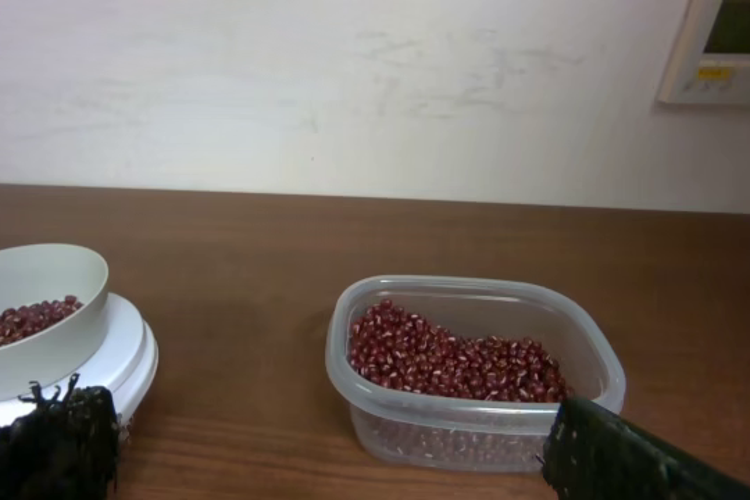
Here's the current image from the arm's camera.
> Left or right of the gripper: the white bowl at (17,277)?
My answer: left.
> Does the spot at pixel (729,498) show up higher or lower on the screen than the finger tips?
The spot at pixel (729,498) is lower in the picture.
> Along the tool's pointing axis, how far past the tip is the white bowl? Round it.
21 cm.
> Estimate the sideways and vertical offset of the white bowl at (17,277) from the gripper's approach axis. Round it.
Move the gripper 23 cm to the left and 8 cm down.
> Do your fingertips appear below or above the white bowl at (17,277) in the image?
The fingertips appear below the white bowl at (17,277) in the image.
